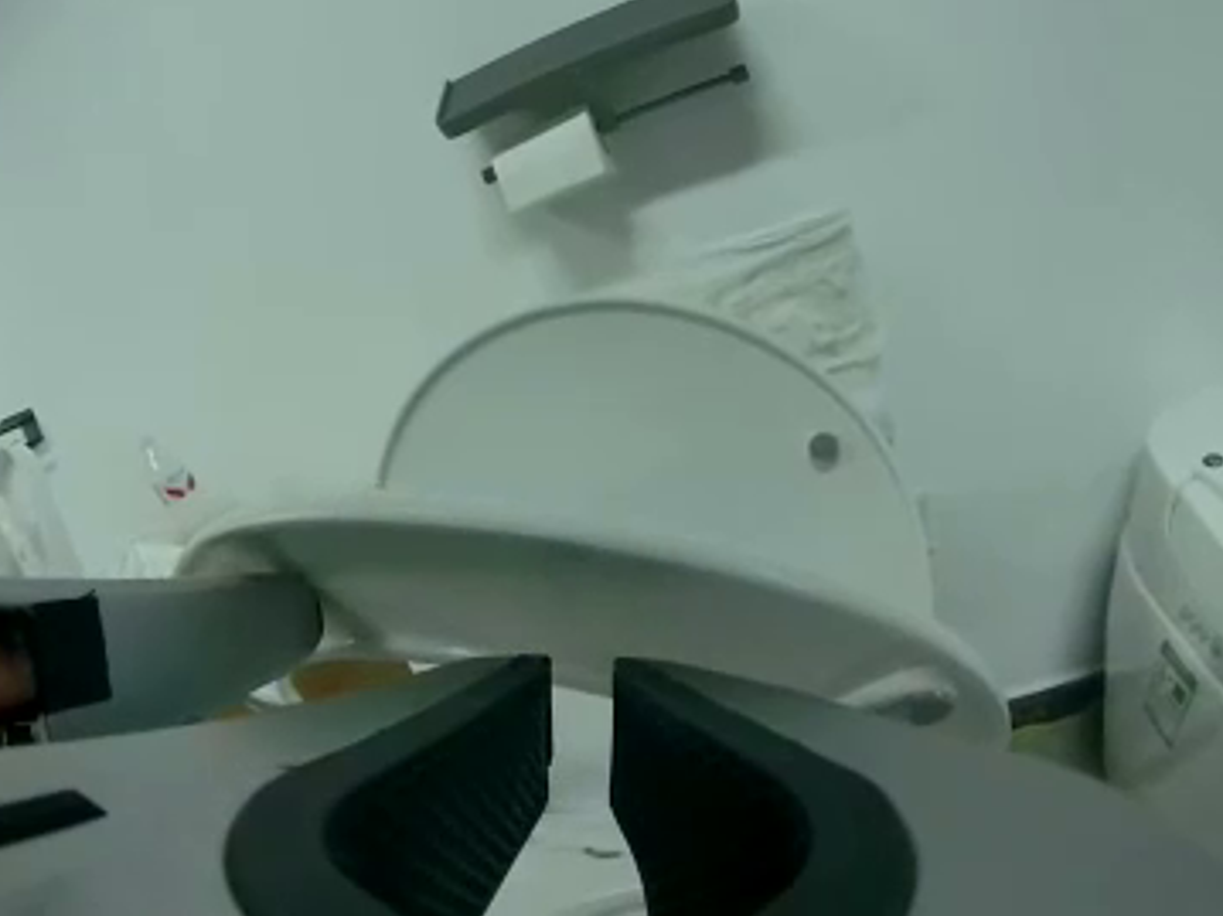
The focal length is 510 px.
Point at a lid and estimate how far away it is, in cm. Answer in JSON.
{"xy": [648, 417], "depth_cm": 27.0}
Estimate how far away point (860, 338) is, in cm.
26.3
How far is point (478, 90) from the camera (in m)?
0.44
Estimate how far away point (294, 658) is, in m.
0.12
